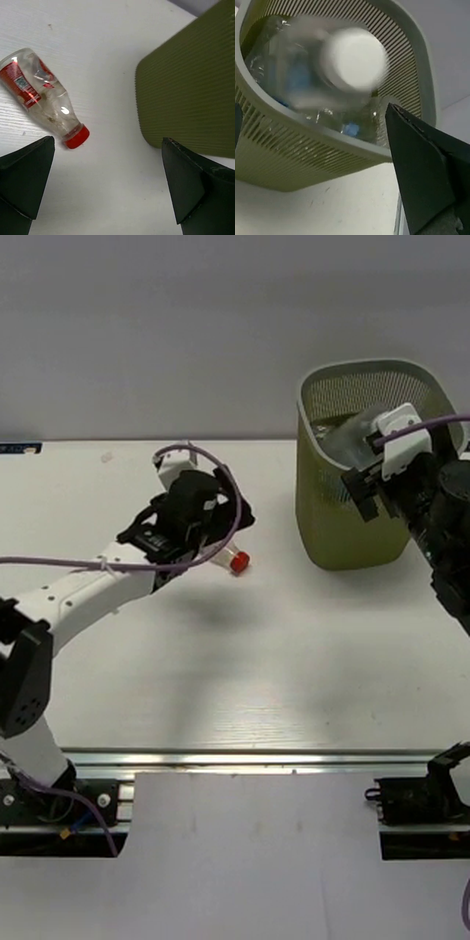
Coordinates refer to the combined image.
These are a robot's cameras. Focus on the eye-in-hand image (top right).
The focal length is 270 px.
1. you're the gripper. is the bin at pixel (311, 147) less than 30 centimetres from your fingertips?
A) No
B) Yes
B
